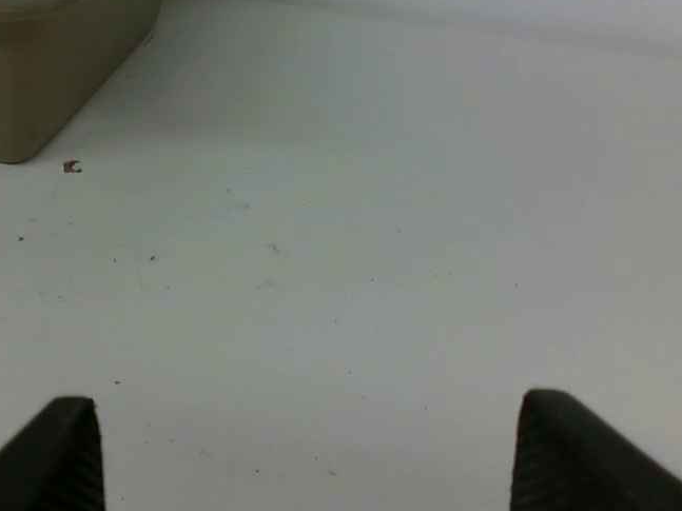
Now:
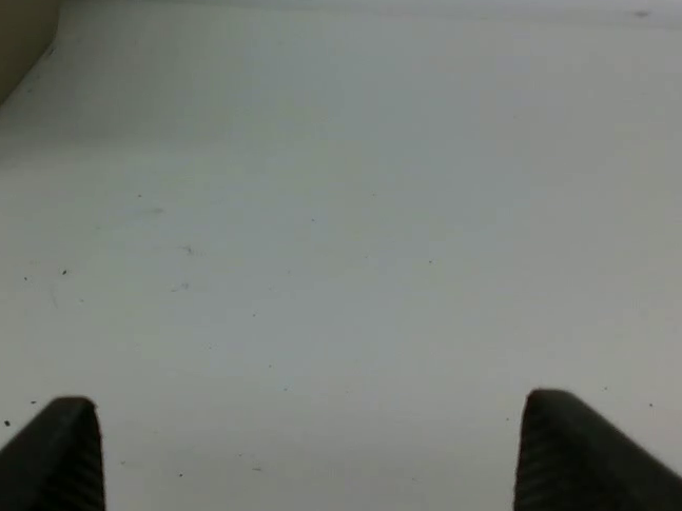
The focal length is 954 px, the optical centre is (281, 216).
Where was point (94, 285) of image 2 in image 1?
[179, 274]
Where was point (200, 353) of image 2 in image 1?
[280, 353]
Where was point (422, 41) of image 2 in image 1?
[519, 62]
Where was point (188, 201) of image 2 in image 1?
[276, 201]
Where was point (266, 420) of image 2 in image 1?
[342, 428]
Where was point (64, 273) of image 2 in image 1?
[151, 259]
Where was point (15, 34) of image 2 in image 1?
[121, 20]
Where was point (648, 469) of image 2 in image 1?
on the gripper
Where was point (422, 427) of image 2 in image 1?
[499, 452]
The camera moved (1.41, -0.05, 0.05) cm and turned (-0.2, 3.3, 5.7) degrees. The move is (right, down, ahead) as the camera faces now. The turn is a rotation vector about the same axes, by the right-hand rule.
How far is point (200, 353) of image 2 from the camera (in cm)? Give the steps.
In image 1: (280, 353)
Lens distortion: small
Corrected for the turn = (280, 353) rotated by (0.2, -3.3, -5.7) degrees = (239, 352)
Parallax in x = 239 − 200 = 39 px
Pixels from centre = 239 − 281 = -42 px
Depth = (focal length × move right − pixels from centre × move ahead) ÷ parallax = (954 × 1.41 − (-42) × 0.05) ÷ 39 = (1345.14 − (-2.1)) ÷ 39 = 1347.24 ÷ 39 = 34.5 cm
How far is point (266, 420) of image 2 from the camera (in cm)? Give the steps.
In image 1: (342, 428)
Lens distortion: small
Corrected for the turn = (342, 428) rotated by (0.2, -3.3, -5.7) degrees = (308, 420)
Parallax in x = 308 − 266 = 42 px
Pixels from centre = 308 − 281 = 27 px
Depth = (focal length × move right − pixels from centre × move ahead) ÷ parallax = (954 × 1.41 − 27 × 0.05) ÷ 42 = (1345.14 − 1.35) ÷ 42 = 1343.79 ÷ 42 = 32.0 cm
